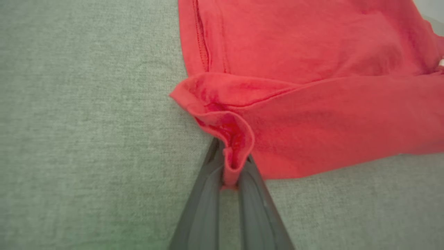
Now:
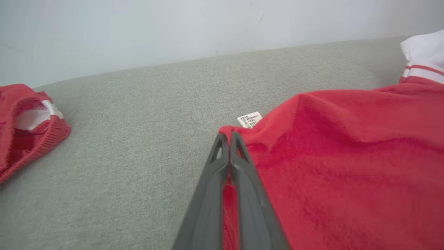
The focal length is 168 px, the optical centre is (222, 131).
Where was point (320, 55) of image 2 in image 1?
out of view
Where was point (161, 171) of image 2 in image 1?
[101, 17]
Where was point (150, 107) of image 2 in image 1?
out of view
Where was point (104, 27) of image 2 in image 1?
out of view
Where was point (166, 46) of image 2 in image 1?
out of view
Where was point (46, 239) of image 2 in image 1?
out of view
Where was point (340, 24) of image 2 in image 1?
out of view
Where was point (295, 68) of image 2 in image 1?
out of view
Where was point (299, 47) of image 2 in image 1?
out of view
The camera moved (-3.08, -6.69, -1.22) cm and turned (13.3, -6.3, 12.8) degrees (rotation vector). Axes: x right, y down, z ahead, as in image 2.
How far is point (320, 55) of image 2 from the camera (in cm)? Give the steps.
Match in image 1: out of view, so can't triangulate
Estimated depth: about 29.7 cm
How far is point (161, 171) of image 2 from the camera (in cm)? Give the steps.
Match in image 1: (101, 17)
Lens distortion: too large to triangulate
Estimated depth: about 14.8 cm
